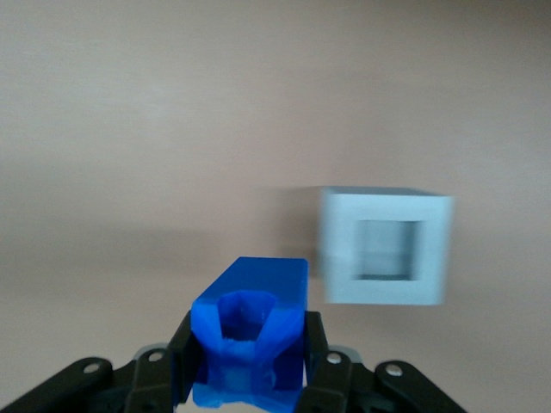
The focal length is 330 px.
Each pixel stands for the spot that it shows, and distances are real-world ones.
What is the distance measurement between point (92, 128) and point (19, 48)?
0.10m

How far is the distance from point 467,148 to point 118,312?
1.286 ft

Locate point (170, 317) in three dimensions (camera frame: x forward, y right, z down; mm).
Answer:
(346, -114, 116)

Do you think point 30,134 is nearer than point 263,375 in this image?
No

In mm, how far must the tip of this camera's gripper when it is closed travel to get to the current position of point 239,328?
15

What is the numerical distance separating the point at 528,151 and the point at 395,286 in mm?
201

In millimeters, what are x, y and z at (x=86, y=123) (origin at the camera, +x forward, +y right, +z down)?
(321, -188, -82)

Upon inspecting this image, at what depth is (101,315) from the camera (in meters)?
0.35

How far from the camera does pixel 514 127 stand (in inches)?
12.53

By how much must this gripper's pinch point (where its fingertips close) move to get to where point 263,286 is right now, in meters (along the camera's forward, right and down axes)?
(0.000, 0.002, -0.016)

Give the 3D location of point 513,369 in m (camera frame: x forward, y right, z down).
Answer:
(0.351, 0.250, 0.174)

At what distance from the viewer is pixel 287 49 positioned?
310mm

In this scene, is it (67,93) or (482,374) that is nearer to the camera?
(67,93)

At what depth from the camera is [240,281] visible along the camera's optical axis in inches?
6.31

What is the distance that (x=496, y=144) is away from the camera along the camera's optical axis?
1.052 ft

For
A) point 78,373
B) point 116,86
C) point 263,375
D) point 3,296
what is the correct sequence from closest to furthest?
point 78,373 → point 263,375 → point 116,86 → point 3,296

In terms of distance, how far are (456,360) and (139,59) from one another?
1.455ft

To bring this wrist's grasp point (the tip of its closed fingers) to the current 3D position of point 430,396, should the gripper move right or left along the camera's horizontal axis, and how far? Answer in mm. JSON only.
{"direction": "right", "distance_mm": 50}

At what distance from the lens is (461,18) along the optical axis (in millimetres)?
304

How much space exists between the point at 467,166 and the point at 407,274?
135mm

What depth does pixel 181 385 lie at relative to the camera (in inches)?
4.49

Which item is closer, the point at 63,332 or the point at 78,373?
the point at 78,373

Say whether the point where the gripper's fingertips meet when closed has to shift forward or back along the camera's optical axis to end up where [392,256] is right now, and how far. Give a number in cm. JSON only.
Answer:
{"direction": "forward", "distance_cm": 11.3}

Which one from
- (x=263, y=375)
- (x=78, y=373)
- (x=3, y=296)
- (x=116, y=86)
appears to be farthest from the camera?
(x=3, y=296)

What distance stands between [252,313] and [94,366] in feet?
0.21

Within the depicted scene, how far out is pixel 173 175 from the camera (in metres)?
0.33

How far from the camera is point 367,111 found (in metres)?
0.32
